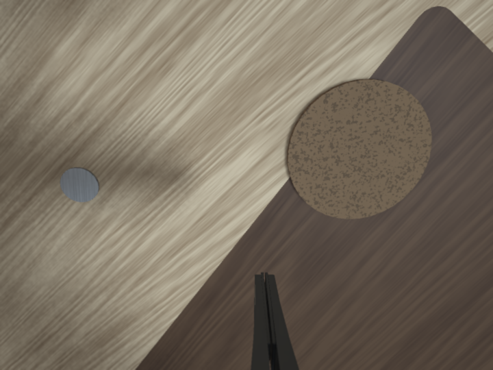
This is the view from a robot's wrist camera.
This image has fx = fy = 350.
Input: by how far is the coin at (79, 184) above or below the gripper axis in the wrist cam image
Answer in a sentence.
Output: In the tool frame, the up-or-down offset from the tool line to the coin at (79, 184) is 0.003 meters up.
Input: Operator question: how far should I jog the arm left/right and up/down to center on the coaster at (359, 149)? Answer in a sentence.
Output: The gripper is lined up with the coaster at (359, 149) once it moves 0.067 meters right and 0.024 meters up.
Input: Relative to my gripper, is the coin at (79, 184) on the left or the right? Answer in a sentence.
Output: To line up with the coin at (79, 184), the gripper must shift left.
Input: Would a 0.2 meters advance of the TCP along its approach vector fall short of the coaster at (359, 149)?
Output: no
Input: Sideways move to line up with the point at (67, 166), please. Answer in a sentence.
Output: Lining my fingers up with the point at (67, 166) takes a sideways move of 0.119 meters left.
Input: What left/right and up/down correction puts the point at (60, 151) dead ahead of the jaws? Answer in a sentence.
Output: Centering the claw on the point at (60, 151) means moving it 0.121 meters left and 0.024 meters up.
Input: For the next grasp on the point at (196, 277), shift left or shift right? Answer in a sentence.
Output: From the hand's current position, the point at (196, 277) is to the left.
